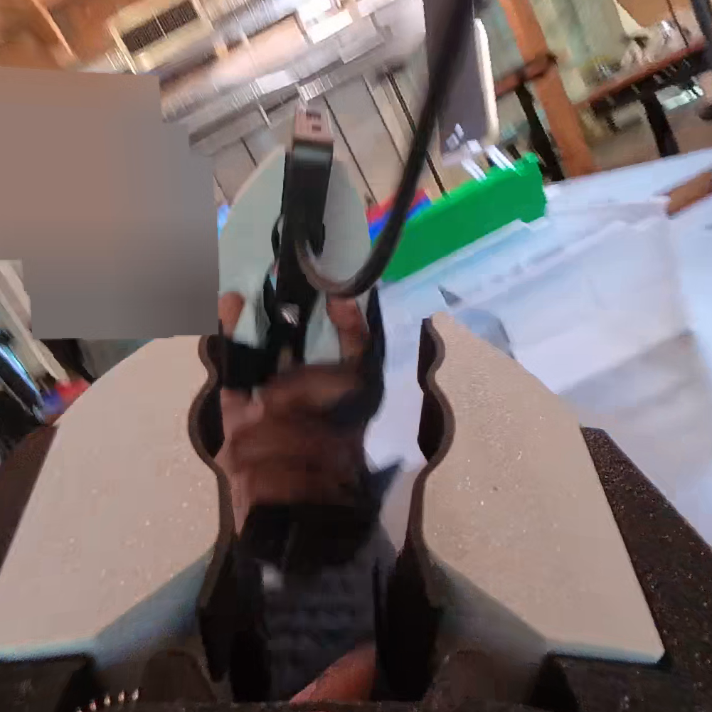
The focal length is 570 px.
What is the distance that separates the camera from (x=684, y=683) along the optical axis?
6.1 centimetres

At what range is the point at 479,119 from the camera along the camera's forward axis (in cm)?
111.7

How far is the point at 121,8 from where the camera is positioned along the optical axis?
4534 millimetres

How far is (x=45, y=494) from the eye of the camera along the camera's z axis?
0.077m

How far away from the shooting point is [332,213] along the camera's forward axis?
0.212 metres

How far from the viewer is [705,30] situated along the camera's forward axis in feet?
2.790

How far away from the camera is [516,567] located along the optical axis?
72mm

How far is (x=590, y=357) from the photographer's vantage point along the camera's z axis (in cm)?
45.3
